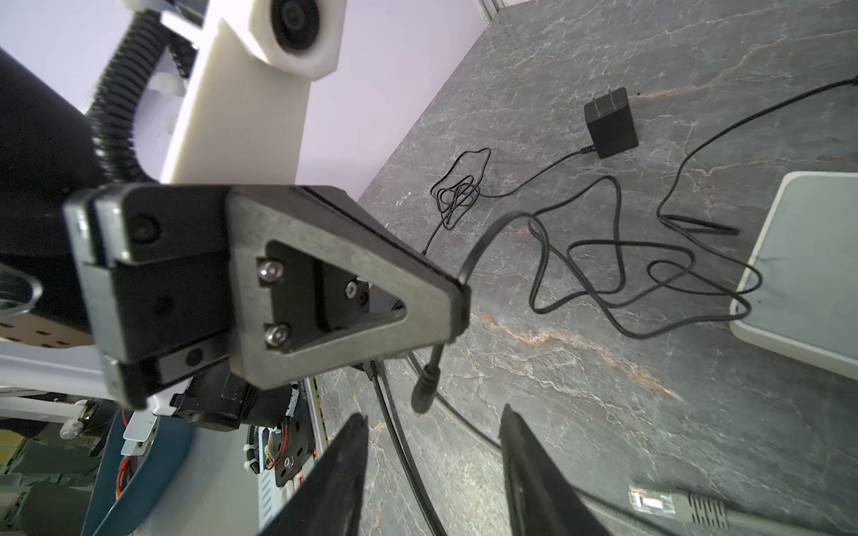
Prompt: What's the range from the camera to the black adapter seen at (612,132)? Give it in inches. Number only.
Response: 11.1

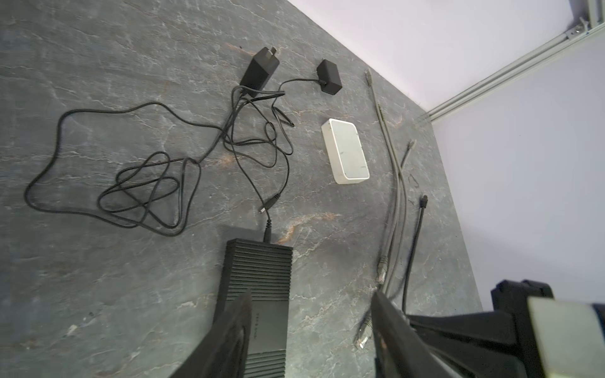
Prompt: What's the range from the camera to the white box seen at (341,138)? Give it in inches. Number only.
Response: 14.3

